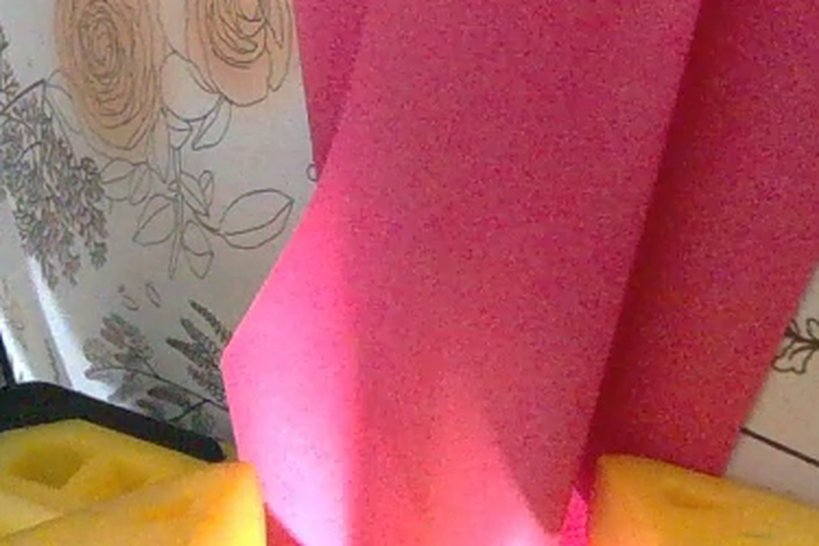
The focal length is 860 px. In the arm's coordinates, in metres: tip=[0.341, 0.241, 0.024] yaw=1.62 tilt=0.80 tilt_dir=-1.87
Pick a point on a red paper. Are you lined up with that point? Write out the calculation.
Red paper: at (416, 359)
Where the gripper would land if lowered vertically: (443, 495)
Offset right in the image ≈ -0.003 m
Offset up in the image ≈ 0.016 m
Image right, in the arm's axes = (cos(yaw), sin(yaw)) = (cos(1.62), sin(1.62)) = (-0.049, 0.999)
Image up, in the arm's axes = (-sin(yaw), cos(yaw)) = (-0.999, -0.049)
Move = offset right × image right + offset up × image up = -0.003 × (-0.049, 0.999) + 0.016 × (-0.999, -0.049) = (-0.016, -0.004) m
Goal = tip + move = (0.341, 0.241) + (-0.016, -0.004) = (0.325, 0.237) m
Length of the move = √((-0.016)² + (-0.004)²) = 0.016 m
Lined up (within 0.02 m)? 0.016 < 0.02, so yes
